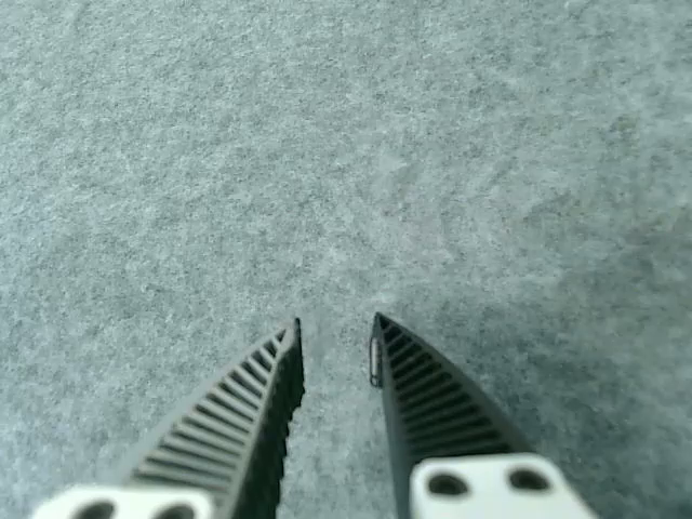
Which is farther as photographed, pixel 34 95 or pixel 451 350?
pixel 34 95

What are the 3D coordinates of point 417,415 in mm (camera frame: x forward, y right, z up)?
(94, 16, -31)

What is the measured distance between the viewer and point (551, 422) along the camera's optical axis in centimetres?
15.5

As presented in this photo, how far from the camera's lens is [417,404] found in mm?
96

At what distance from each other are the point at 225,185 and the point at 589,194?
139 millimetres

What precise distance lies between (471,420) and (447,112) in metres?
0.139

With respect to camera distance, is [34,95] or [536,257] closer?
[536,257]

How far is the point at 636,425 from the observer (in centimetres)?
15.2

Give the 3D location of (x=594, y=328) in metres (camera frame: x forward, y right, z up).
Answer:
(0.164, 0.086, -0.024)

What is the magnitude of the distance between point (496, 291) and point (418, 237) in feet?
0.110

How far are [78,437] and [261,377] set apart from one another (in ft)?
0.377

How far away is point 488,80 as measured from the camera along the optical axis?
7.79 inches

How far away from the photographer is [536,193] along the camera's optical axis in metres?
0.181

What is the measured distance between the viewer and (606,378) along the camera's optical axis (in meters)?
0.158

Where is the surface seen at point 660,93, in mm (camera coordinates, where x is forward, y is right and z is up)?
(186, 123, 61)

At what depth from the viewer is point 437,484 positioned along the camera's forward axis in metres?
0.074

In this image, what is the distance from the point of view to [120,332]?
0.624 ft

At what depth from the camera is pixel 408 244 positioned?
182 millimetres

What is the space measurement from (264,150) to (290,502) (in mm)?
131

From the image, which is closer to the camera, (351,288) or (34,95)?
(351,288)

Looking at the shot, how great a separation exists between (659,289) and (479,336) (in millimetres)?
61
